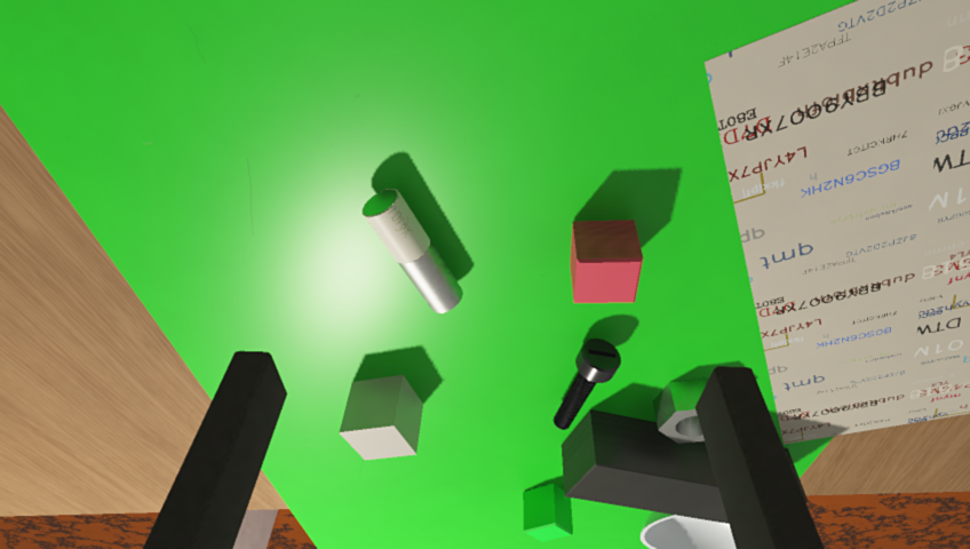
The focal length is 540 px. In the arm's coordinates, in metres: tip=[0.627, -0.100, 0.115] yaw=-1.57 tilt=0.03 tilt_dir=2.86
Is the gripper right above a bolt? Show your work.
Bolt: pixel (593, 370)
Spot straight below the gripper: (502, 70)
Gap right in the picture ≈ 0.053 m
Gap up in the picture ≈ -0.152 m
Picture right, in the arm's axes = (cos(yaw), sin(yaw)) = (cos(-1.57), sin(-1.57)) = (0.001, -1.000)
Picture up, in the arm's axes = (-sin(yaw), cos(yaw)) = (1.000, 0.001)
Move = gap right × picture right + gap up × picture up = 0.053 × (0.001, -1.000) + (-0.152) × (1.000, 0.001) = (-0.152, -0.053) m
Target = tip + move = (0.627, -0.100) + (-0.152, -0.053) = (0.475, -0.153) m
Length of the move = √((-0.152)² + (-0.053)²) = 0.161 m
Lined up (within 0.02 m)? 0.161 ≥ 0.02, so no
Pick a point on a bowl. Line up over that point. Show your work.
Bowl: pixel (684, 533)
Spot straight below the gripper: (502, 70)
Gap right in the picture ≈ 0.170 m
Gap up in the picture ≈ -0.397 m
Picture right, in the arm's axes = (cos(yaw), sin(yaw)) = (cos(-1.57), sin(-1.57)) = (0.001, -1.000)
Picture up, in the arm's axes = (-sin(yaw), cos(yaw)) = (1.000, 0.001)
Move = gap right × picture right + gap up × picture up = 0.170 × (0.001, -1.000) + (-0.397) × (1.000, 0.001) = (-0.397, -0.170) m
Target = tip + move = (0.627, -0.100) + (-0.397, -0.170) = (0.230, -0.270) m
Length of the move = √((-0.397)² + (-0.170)²) = 0.432 m
Lined up before moving (within 0.02 m)? 0.432 ≥ 0.02, so no
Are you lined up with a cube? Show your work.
Cube: pixel (605, 261)
Spot straight below the gripper: (502, 70)
Gap right in the picture ≈ 0.045 m
Gap up in the picture ≈ -0.068 m
Picture right, in the arm's axes = (cos(yaw), sin(yaw)) = (cos(-1.57), sin(-1.57)) = (0.001, -1.000)
Picture up, in the arm's axes = (-sin(yaw), cos(yaw)) = (1.000, 0.001)
Move = gap right × picture right + gap up × picture up = 0.045 × (0.001, -1.000) + (-0.068) × (1.000, 0.001) = (-0.068, -0.045) m
Target = tip + move = (0.627, -0.100) + (-0.068, -0.045) = (0.559, -0.145) m
Length of the move = √((-0.068)² + (-0.045)²) = 0.082 m
Lined up (within 0.02 m)? 0.082 ≥ 0.02, so no
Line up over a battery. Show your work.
Battery: pixel (412, 249)
Spot straight below the gripper: (502, 70)
Gap right in the picture ≈ -0.037 m
Gap up in the picture ≈ -0.074 m
Picture right, in the arm's axes = (cos(yaw), sin(yaw)) = (cos(-1.57), sin(-1.57)) = (0.001, -1.000)
Picture up, in the arm's axes = (-sin(yaw), cos(yaw)) = (1.000, 0.001)
Move = gap right × picture right + gap up × picture up = -0.037 × (0.001, -1.000) + (-0.074) × (1.000, 0.001) = (-0.074, 0.037) m
Target = tip + move = (0.627, -0.100) + (-0.074, 0.037) = (0.553, -0.063) m
Length of the move = √((-0.074)² + 0.037²) = 0.083 m
Lined up before moving (within 0.02 m)? 0.083 ≥ 0.02, so no
